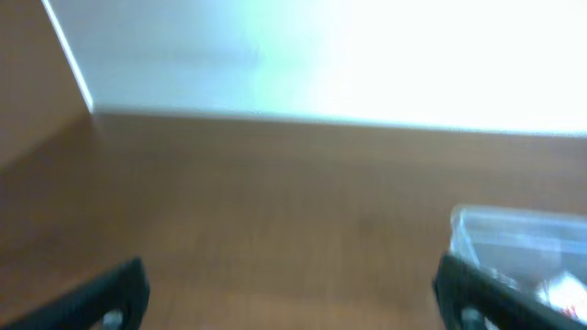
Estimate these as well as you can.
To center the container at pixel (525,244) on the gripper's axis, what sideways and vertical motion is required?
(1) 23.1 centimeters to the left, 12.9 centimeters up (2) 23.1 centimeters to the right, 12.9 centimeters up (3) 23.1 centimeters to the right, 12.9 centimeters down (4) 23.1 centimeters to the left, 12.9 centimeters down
(3)
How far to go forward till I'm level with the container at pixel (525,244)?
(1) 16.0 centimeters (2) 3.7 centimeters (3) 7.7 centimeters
(1)
